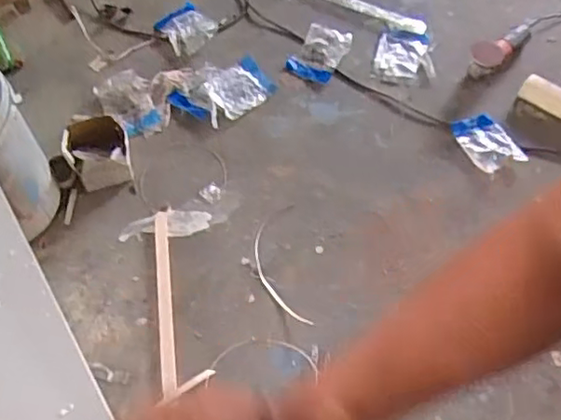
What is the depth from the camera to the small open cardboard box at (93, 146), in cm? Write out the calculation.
Edge pixels: (97, 115), (97, 189)
Physical span across the view ≈ 18.5 cm
Span in pixels = 189 − 115 = 74 px
Focal length ≈ 630 px
Depth = focal length × physical span ÷ span in pixels = 630 × 18.5 ÷ 74 = 157.5 cm
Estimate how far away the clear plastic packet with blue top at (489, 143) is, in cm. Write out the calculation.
Edge pixels: (450, 123), (528, 159)
Physical span across the view ≈ 21.8 cm
Span in pixels = √((528 − 450)² + (159 − 123)²) = 86 px
Depth = focal length × physical span ÷ span in pixels = 630 × 21.8 ÷ 86 = 159.7 cm
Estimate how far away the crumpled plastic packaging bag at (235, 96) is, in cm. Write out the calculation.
Edge pixels: (210, 117), (275, 86)
Physical span across the view ≈ 19.7 cm
Span in pixels = √((275 − 210)² + (117 − 86)²) = 72 px
Depth = focal length × physical span ÷ span in pixels = 630 × 19.7 ÷ 72 = 172.4 cm
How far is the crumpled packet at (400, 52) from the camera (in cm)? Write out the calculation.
Edge pixels: (374, 53), (427, 53)
Physical span across the view ≈ 15.1 cm
Span in pixels = 427 − 374 = 53 px
Depth = focal length × physical span ÷ span in pixels = 630 × 15.1 ÷ 53 = 179.5 cm
